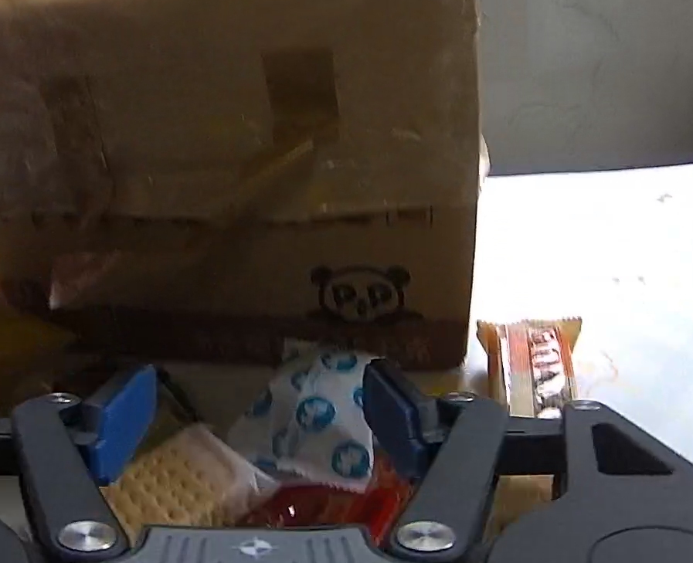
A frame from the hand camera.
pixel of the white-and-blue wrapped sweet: (322, 415)
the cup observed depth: not in this picture
